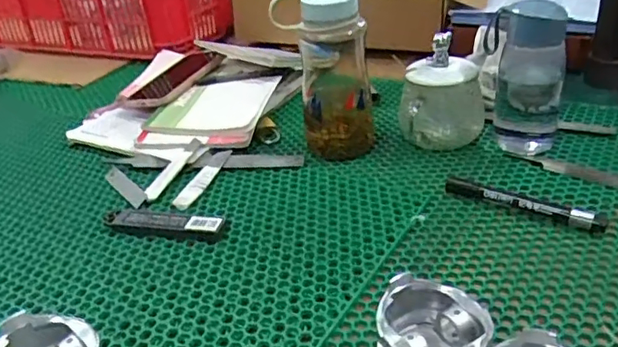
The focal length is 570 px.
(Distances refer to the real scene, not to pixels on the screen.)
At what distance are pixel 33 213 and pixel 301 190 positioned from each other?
28.6cm

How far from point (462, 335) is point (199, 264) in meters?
0.238

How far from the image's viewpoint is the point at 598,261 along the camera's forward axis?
18.43 inches

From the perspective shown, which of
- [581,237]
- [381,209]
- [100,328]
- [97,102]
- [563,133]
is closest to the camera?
[100,328]

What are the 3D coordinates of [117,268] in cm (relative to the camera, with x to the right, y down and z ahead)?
(-17.1, 8.5, 50.9)

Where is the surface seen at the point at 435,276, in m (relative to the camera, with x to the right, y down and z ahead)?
(0.105, 0.086, 0.473)

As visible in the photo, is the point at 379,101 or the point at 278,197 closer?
the point at 278,197

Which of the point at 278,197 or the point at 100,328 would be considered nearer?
the point at 100,328

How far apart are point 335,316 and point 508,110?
372 millimetres

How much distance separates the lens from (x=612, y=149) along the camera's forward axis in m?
0.604

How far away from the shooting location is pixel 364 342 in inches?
16.35

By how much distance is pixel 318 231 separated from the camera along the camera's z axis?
0.529 meters

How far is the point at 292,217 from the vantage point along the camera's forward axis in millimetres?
551

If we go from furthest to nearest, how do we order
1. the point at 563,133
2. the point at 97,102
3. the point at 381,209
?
the point at 97,102 → the point at 563,133 → the point at 381,209

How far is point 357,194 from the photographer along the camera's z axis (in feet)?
1.886

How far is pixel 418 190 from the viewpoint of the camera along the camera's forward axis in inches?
22.74

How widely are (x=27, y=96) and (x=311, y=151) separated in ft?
1.671

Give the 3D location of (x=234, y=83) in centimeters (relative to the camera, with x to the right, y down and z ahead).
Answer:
(-9.9, -12.0, 75.6)

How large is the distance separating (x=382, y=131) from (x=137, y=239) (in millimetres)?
312

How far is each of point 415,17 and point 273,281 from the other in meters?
0.531

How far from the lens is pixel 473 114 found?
0.618 meters

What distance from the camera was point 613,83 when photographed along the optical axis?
2.260ft

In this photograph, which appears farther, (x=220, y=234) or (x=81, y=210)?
(x=81, y=210)
